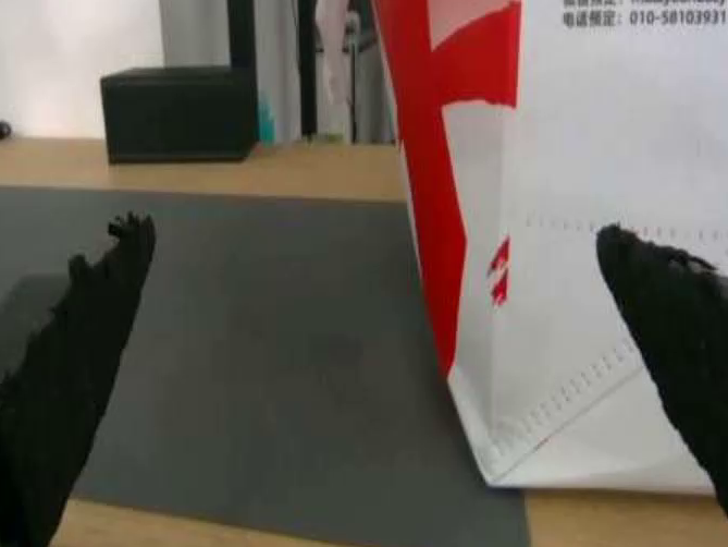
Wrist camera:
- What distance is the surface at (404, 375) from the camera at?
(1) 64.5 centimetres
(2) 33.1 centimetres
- (2) 33.1 centimetres
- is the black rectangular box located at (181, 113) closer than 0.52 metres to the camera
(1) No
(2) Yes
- (1) No
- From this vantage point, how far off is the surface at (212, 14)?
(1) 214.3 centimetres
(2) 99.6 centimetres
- (2) 99.6 centimetres
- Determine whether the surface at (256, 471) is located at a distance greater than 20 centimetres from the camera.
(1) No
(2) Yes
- (2) Yes
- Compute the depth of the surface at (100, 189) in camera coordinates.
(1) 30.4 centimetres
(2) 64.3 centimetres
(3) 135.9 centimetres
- (2) 64.3 centimetres
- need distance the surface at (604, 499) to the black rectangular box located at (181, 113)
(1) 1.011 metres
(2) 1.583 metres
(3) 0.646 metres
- (3) 0.646 metres
